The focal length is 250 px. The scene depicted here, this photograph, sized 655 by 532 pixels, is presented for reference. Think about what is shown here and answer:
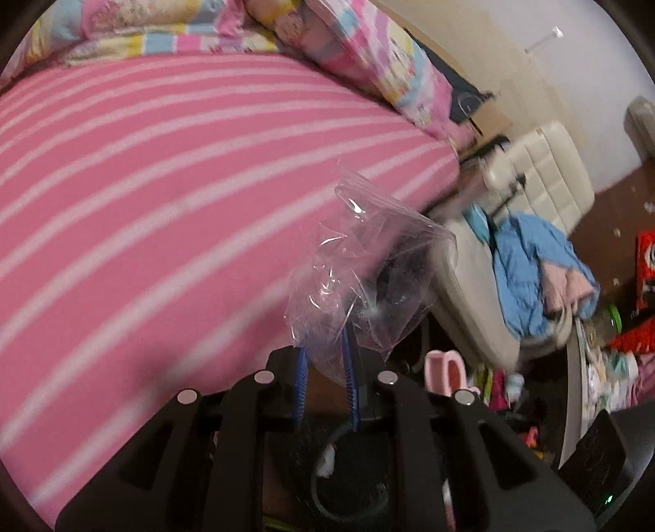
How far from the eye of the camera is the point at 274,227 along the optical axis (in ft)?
0.913

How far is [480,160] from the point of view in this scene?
3.565 feet

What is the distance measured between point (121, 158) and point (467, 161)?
145.3 centimetres

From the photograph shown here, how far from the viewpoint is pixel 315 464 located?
0.362 metres

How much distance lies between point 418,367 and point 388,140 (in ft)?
2.707

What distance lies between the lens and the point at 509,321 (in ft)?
1.986

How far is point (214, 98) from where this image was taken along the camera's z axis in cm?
30.7

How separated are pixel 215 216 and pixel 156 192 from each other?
74 mm

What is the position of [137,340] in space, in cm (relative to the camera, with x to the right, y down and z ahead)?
(-15.9, 6.2, 16.3)

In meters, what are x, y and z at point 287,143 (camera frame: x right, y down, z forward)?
(-0.057, -0.189, 0.349)

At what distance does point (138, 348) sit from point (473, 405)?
0.754 ft

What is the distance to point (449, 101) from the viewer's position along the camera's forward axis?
0.864 m

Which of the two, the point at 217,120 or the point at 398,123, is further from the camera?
the point at 398,123

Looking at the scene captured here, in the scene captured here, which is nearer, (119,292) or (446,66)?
(119,292)

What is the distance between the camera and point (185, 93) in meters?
0.278

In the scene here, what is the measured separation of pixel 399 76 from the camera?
0.568 m

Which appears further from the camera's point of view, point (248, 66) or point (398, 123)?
point (398, 123)
